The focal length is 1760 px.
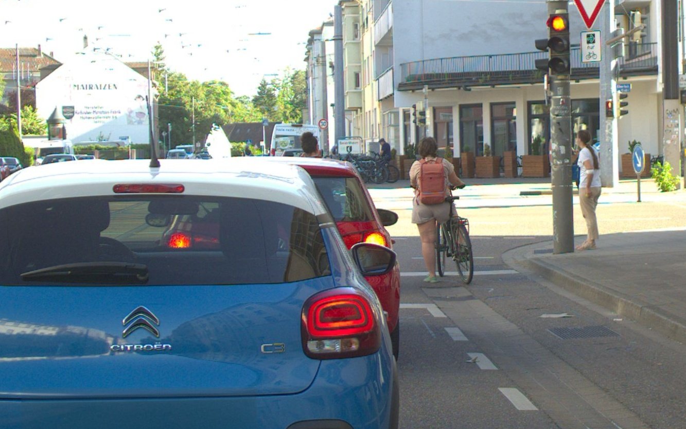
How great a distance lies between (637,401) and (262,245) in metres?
5.33

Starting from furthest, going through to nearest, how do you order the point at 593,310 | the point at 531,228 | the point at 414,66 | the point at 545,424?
the point at 414,66 → the point at 531,228 → the point at 593,310 → the point at 545,424

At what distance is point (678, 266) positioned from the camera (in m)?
19.4

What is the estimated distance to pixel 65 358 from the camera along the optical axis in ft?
18.5

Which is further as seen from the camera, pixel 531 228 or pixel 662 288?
pixel 531 228

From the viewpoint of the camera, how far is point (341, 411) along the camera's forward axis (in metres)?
5.68

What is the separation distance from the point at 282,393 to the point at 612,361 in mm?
7426

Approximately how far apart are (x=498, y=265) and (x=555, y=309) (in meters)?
5.97

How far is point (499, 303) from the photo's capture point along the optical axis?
1799 centimetres

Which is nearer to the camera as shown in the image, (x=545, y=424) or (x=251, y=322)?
(x=251, y=322)

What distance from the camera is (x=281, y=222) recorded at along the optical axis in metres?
5.96

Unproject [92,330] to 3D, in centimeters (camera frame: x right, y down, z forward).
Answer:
(-79, 36, 563)

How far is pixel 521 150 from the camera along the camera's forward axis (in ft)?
219

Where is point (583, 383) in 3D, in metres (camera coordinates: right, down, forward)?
(1.60, 1.12, 11.72)

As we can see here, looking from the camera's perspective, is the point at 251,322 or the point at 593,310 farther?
the point at 593,310

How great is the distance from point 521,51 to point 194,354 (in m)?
69.0

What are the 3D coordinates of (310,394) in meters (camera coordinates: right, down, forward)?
(-0.10, 0.57, 5.68)

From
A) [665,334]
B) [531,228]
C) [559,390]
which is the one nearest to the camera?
[559,390]

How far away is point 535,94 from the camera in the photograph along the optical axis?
230 ft

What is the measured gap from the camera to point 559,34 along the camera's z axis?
242 ft

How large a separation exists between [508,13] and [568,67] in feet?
11.1

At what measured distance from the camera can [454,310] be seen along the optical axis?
17144 mm

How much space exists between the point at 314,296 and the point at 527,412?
4701 mm
